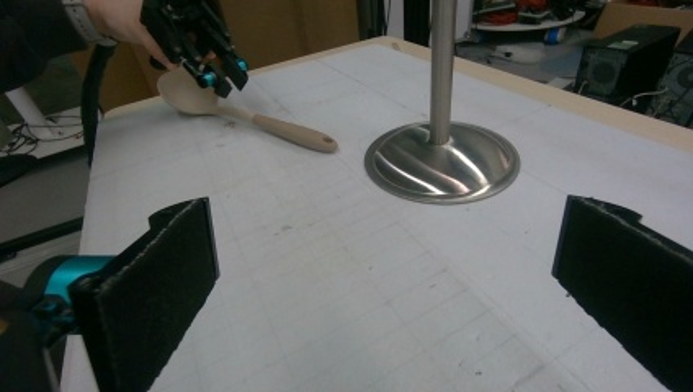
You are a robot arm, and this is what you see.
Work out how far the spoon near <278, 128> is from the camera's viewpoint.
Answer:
41.6 centimetres
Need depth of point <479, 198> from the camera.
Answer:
29.5 centimetres
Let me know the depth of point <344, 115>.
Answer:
45.7 centimetres
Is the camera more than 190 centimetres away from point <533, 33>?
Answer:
Yes
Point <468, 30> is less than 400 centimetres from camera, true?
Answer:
Yes
